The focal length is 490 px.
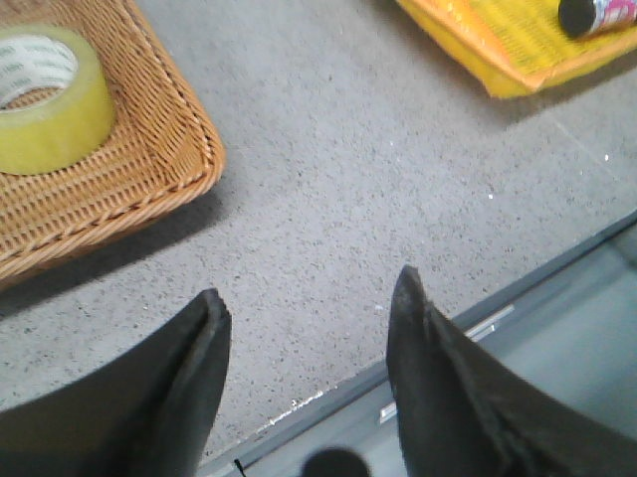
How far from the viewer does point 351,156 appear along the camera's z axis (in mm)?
413

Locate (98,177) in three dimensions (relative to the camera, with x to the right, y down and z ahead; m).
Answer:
(-0.167, -0.030, 0.371)

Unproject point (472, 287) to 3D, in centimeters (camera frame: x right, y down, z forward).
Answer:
(11.0, 5.1, 35.2)

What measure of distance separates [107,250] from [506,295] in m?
0.292

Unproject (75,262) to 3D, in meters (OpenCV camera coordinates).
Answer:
(-0.172, 0.033, 0.346)

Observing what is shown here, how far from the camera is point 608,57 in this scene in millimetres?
405

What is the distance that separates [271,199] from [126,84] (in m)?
0.157

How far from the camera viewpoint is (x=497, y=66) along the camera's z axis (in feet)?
1.254

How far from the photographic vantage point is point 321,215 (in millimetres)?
380

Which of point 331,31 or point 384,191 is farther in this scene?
point 331,31

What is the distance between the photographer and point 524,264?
36.4cm

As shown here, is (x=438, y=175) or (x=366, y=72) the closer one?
(x=438, y=175)

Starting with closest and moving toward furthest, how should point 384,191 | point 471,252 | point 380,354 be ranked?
point 380,354
point 471,252
point 384,191

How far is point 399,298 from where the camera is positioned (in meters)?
0.118

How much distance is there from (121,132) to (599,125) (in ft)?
1.366

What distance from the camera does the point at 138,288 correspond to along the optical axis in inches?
13.33

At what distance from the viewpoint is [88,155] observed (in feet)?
1.240

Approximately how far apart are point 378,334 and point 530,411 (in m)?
0.263

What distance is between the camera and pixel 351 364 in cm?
31.8

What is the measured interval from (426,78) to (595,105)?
158 mm

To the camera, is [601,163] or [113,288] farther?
[601,163]

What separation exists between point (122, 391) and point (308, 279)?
0.911 feet

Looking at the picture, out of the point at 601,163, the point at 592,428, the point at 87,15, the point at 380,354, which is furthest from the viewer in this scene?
the point at 87,15
